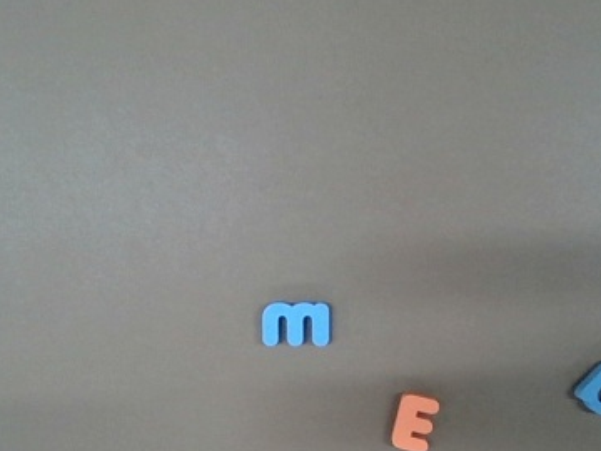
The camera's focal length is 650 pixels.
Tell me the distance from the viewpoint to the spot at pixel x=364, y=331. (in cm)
~35.7 cm
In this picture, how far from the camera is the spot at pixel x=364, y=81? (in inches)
~14.0 in
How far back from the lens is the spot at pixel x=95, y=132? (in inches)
~14.4 in
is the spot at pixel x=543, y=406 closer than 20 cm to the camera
no
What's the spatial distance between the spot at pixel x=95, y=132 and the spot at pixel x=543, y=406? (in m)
~0.292 m
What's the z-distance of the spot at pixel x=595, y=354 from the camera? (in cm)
~35.0 cm
